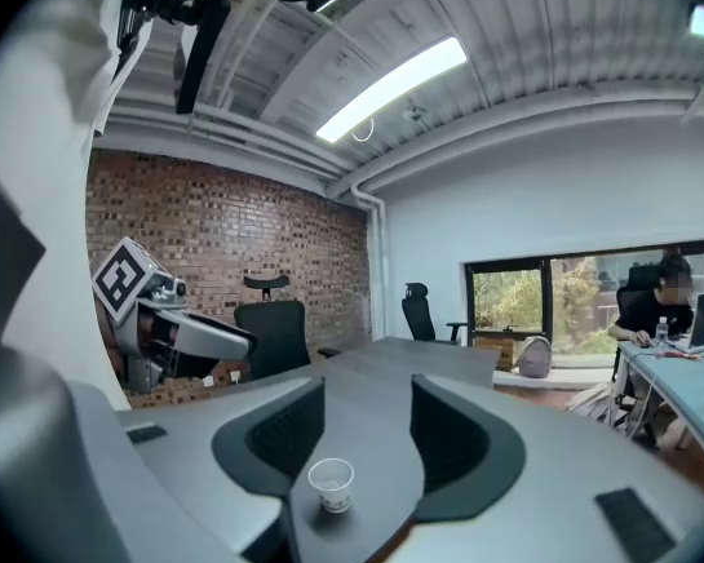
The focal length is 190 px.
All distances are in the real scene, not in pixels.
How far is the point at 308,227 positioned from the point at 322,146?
1.046 metres

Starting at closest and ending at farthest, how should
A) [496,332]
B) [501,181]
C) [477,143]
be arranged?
1. [477,143]
2. [501,181]
3. [496,332]

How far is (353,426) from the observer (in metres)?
0.485

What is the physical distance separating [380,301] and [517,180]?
2051 mm

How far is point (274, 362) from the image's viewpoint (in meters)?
1.210

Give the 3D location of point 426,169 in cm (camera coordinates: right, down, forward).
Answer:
(91.0, -139.8, 211.0)

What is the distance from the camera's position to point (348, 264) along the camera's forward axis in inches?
99.96

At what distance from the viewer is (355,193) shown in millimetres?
2130

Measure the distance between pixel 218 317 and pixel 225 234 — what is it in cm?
73.0

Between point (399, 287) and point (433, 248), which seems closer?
point (433, 248)

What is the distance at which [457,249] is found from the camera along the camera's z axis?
192.4 cm

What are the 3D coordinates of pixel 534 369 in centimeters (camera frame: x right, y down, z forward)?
(171.0, 85.9, 130.3)

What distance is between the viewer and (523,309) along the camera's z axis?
1608mm

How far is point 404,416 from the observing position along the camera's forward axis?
0.508 metres

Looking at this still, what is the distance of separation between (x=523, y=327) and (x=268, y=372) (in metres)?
2.417

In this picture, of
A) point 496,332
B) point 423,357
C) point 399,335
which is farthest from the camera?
point 399,335

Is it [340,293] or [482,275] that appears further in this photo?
[340,293]

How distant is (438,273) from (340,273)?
1191 mm

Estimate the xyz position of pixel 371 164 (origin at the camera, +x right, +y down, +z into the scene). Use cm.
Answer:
(18.8, -124.4, 187.6)

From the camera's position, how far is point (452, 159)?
1.875 m

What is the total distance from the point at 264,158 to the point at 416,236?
195.7cm

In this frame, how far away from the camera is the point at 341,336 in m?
2.391

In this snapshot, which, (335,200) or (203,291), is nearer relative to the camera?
(203,291)
